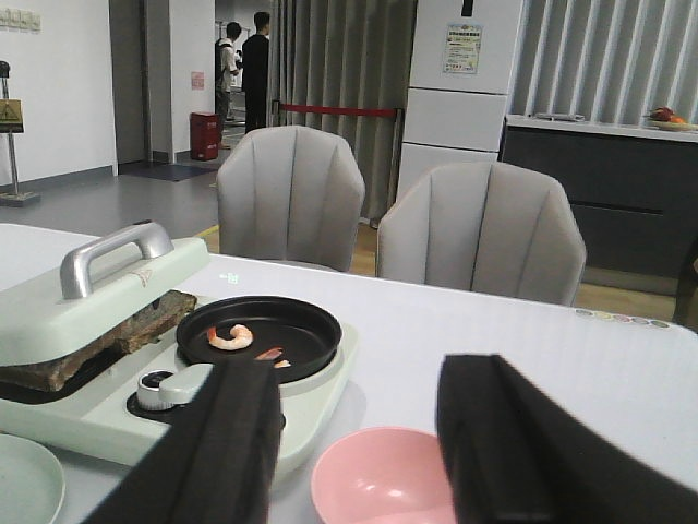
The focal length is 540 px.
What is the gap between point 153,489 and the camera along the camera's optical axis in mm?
71

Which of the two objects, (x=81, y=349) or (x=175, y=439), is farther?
(x=81, y=349)

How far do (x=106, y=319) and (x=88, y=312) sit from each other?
0.018 metres

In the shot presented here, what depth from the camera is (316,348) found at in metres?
0.561

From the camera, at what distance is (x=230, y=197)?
1.758 meters

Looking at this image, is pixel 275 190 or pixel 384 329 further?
pixel 275 190

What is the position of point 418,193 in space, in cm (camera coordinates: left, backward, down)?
(-18.1, -134.5, -13.9)

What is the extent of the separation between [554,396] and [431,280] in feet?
2.492

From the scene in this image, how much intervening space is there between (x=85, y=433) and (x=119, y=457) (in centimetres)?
3.2

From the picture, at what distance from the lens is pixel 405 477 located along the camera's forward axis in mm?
440

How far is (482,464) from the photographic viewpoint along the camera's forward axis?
7.9 cm

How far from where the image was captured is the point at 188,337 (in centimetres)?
53.9

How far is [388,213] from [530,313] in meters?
0.550

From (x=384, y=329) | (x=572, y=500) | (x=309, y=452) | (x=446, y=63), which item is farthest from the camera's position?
(x=446, y=63)

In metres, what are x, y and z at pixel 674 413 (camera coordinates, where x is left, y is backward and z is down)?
(-0.368, -0.607, 0.183)

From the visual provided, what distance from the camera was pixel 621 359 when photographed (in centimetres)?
72.2

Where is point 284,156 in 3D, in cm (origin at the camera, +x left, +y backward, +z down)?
(21.4, -185.2, -32.0)

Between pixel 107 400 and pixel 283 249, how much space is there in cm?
146.7

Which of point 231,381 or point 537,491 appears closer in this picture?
point 537,491

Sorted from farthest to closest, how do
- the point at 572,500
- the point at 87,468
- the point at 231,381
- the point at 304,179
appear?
the point at 304,179, the point at 87,468, the point at 231,381, the point at 572,500

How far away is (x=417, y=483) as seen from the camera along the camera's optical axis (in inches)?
17.19

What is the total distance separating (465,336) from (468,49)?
2.680m

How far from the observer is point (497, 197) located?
134.1 centimetres
